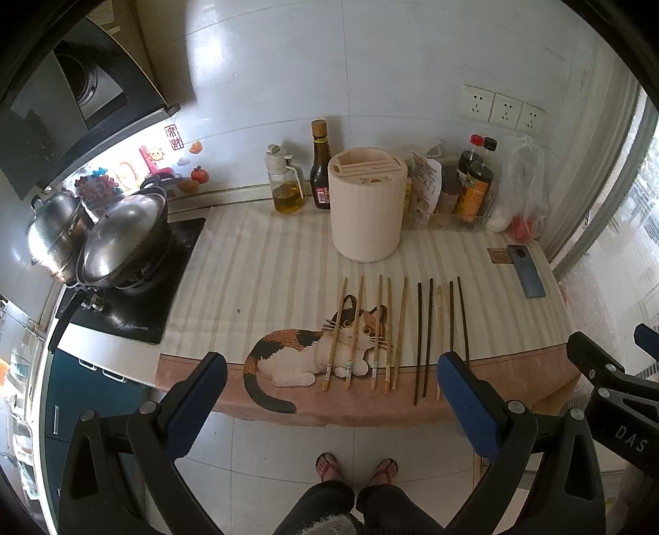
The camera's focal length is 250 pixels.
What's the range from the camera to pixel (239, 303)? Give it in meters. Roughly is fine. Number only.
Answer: 0.50
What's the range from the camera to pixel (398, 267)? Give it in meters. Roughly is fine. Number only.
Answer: 0.52
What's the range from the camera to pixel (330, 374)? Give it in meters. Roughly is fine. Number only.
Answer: 0.41
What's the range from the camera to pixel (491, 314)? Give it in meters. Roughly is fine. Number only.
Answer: 0.45
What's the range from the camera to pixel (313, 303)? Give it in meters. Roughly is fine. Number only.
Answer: 0.49
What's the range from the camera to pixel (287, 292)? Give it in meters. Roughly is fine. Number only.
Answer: 0.51
